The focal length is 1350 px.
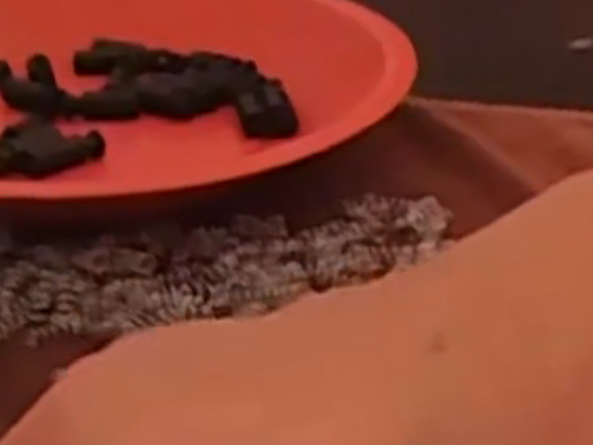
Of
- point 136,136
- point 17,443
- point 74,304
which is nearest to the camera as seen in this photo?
point 17,443

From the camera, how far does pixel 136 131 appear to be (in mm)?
441

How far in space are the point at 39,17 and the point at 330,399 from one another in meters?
0.387

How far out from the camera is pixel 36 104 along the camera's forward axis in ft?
1.485

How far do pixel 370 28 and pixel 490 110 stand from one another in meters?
0.052

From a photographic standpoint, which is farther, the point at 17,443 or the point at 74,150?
the point at 74,150

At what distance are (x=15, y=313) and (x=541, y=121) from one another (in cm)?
18.3

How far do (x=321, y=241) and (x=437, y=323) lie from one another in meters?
0.191

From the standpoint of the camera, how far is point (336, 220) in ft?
1.199

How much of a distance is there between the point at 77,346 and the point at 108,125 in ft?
0.432

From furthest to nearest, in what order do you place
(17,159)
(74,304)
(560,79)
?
(560,79)
(17,159)
(74,304)

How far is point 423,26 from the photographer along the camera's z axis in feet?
3.427

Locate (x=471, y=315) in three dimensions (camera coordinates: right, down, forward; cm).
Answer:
(2.2, 1.2, 16.9)

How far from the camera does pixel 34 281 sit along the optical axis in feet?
1.101

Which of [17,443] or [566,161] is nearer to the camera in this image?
[17,443]

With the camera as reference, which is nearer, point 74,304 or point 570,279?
point 570,279

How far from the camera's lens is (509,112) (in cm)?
43.5

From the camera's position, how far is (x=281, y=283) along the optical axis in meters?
0.339

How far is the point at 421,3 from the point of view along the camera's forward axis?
102.2cm

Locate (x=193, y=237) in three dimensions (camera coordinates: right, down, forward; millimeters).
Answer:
(-28, 4, 362)

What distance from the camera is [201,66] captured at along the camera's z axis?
18.02 inches

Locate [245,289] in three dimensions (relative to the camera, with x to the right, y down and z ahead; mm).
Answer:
(-13, 17, 338)

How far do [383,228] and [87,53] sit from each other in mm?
168
